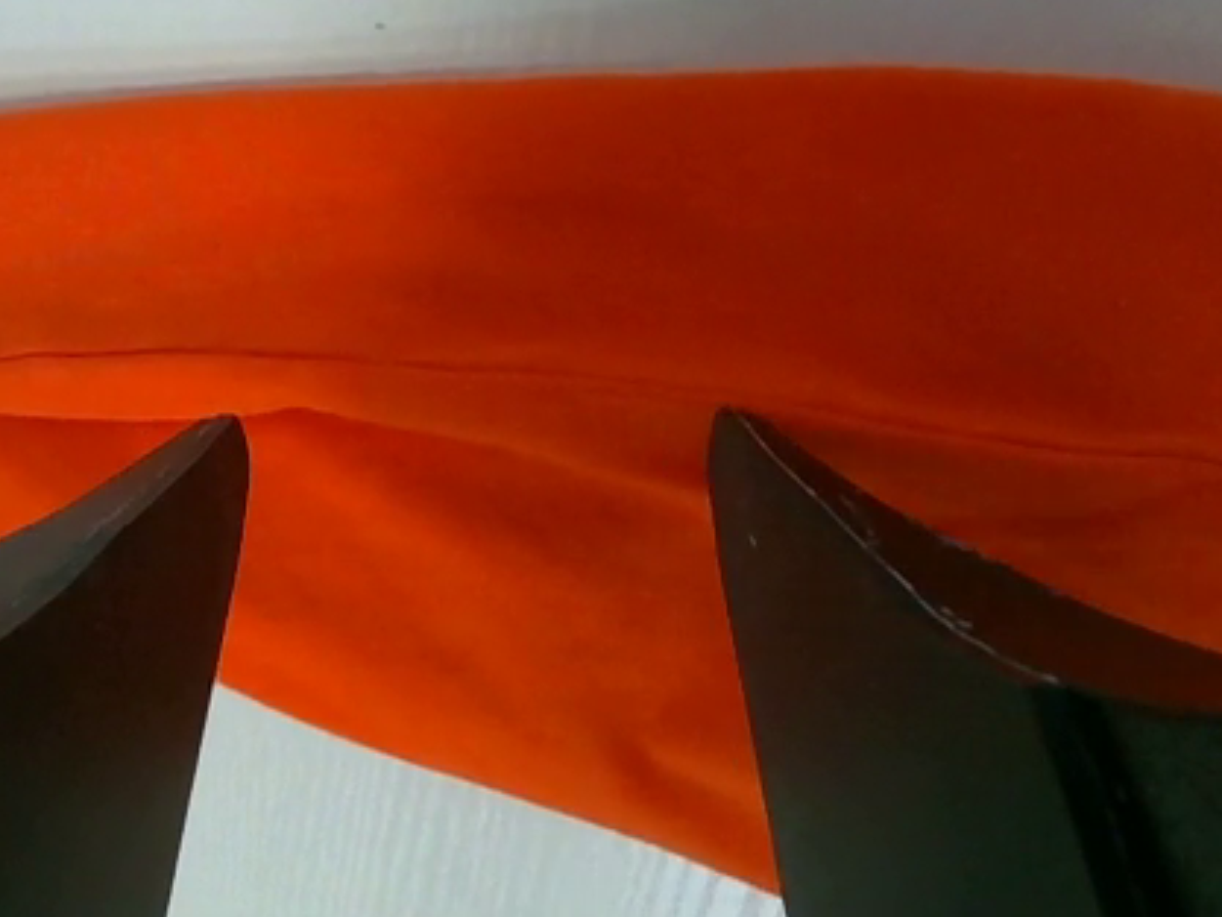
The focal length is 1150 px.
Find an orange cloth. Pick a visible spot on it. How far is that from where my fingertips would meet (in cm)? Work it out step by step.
Where the fingertips would meet: at (473, 440), depth ≈ 14.9 cm
Orange cloth: at (1097, 320), depth ≈ 13.7 cm
Forward = object depth − fingertip depth = 13.7 − 14.9 = -1.2 cm
Right of the fingertips ≈ 7.5 cm
Down from the fingertips ≈ -1.6 cm
Straight-line distance = √(forward² + right² + down²) = √((-1.2)² + 7.5² + (-1.6)²) = 7.8 cm
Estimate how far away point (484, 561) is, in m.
0.18
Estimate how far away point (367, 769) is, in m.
0.24
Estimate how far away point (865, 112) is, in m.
0.15
